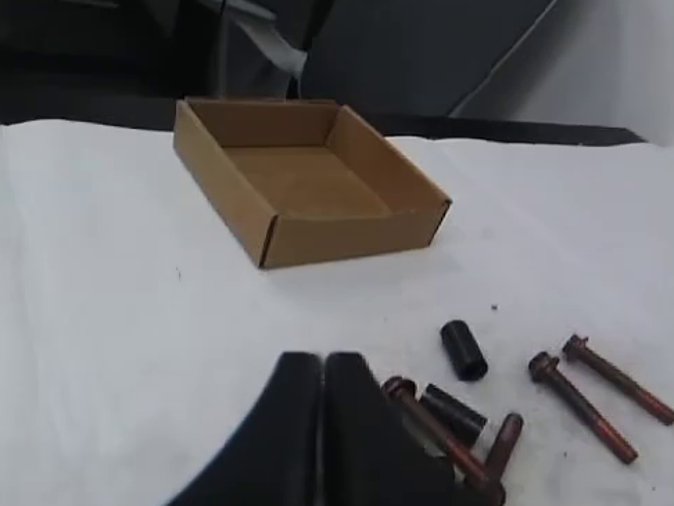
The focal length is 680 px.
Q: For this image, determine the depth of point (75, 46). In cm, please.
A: around 228.8 cm
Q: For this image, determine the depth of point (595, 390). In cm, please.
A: around 42.7 cm
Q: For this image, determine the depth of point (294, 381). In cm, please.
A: around 10.3 cm
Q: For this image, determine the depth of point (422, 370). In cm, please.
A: around 39.1 cm
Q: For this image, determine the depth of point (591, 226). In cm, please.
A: around 62.4 cm
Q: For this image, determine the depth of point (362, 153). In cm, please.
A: around 56.3 cm
